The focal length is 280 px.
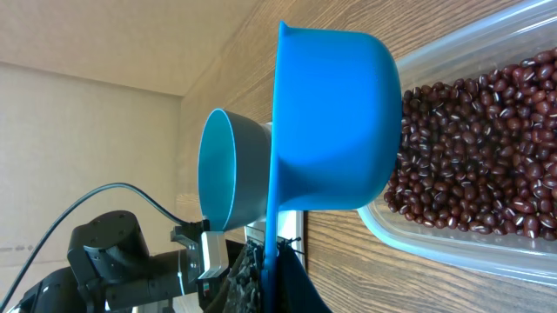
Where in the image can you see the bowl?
(231, 169)

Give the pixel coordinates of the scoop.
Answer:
[335,122]

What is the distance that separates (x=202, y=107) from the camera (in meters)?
0.847

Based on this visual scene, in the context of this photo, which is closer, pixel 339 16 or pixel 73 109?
pixel 339 16

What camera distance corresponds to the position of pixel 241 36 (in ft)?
2.000

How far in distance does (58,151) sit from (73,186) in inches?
4.45

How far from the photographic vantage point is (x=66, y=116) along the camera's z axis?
82.0 cm

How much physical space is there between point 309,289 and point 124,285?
0.344 meters

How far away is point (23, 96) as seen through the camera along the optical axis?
755 mm

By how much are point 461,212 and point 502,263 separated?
0.049 metres

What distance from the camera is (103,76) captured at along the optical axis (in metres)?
0.801

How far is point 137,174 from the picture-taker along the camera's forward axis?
3.205 ft

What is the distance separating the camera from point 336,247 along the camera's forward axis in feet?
1.029

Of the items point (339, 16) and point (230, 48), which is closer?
point (339, 16)

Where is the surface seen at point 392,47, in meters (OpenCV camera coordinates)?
(0.110, -0.102, 0.265)

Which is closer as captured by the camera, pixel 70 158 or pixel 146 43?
pixel 146 43

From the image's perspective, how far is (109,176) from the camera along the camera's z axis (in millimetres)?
918

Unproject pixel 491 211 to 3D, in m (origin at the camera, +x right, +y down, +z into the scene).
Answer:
(0.121, 0.032, 0.156)

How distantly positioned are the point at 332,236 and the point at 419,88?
196 mm
